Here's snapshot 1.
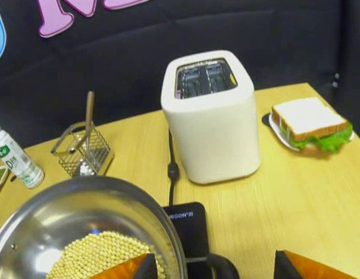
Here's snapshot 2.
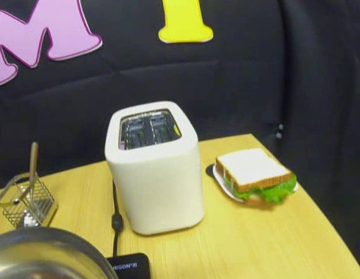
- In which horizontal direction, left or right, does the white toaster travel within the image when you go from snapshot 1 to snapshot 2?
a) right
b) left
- b) left
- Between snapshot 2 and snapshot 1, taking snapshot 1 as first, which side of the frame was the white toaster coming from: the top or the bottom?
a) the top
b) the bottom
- a) the top
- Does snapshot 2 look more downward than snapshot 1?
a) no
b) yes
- a) no
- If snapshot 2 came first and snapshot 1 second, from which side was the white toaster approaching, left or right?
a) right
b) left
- b) left
